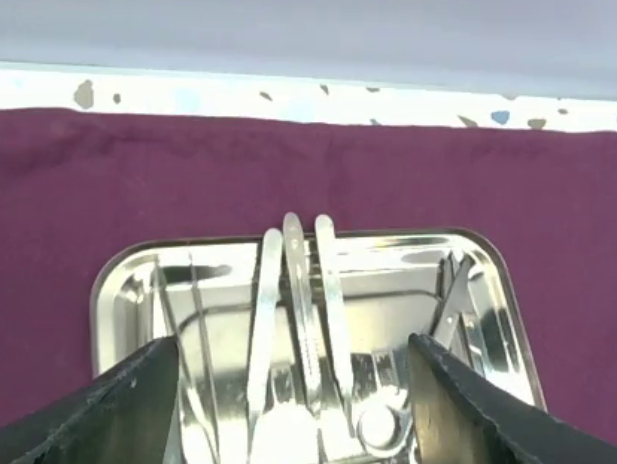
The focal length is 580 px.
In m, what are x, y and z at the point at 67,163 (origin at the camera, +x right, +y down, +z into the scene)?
(-0.130, -0.037, 0.318)

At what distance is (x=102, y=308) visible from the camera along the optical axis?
29.1 cm

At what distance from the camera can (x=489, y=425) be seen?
3.35 inches

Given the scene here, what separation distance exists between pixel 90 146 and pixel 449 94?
0.817 feet

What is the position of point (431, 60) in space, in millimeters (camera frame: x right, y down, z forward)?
(87, -121, 409)

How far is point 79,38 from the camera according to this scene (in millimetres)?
344

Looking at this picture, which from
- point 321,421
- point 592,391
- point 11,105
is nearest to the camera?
point 321,421

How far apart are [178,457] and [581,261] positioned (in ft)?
0.949

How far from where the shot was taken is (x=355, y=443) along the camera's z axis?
300 mm

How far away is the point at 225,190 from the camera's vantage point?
0.339 meters

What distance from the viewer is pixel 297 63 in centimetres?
39.2

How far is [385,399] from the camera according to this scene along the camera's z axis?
31.4 centimetres

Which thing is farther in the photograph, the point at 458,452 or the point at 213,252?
the point at 213,252

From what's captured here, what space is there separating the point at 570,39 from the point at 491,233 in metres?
0.155

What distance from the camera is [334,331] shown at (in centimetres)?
31.9

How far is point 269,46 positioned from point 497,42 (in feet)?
0.518

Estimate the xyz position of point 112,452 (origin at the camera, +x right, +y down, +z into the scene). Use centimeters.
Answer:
(-3.3, 3.7, 9.8)

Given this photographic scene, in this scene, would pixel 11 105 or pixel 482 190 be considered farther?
pixel 482 190

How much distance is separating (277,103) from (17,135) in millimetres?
153

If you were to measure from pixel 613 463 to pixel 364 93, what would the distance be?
0.355m

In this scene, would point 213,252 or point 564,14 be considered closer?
point 213,252

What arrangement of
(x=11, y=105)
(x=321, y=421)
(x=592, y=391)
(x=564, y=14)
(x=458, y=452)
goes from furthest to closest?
(x=564, y=14) > (x=592, y=391) > (x=11, y=105) > (x=321, y=421) > (x=458, y=452)

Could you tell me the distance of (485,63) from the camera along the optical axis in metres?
0.422
